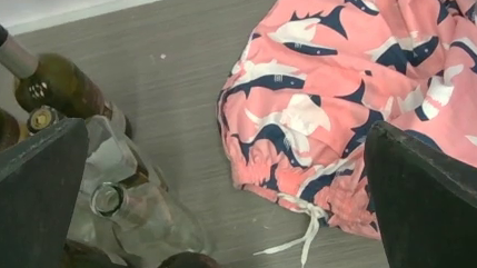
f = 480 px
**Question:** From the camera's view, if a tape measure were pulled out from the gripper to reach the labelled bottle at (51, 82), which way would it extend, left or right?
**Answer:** left

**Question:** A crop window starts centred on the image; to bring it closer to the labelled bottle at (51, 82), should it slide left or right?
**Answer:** left

